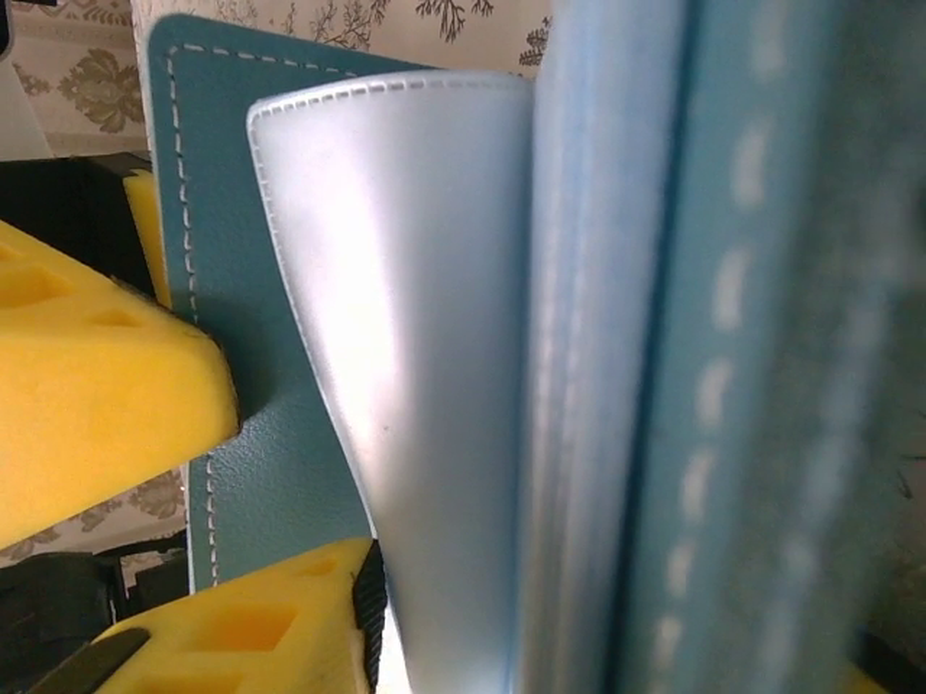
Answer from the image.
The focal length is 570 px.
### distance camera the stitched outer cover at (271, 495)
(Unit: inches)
3.6 in

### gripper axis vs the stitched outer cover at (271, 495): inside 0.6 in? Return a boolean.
false

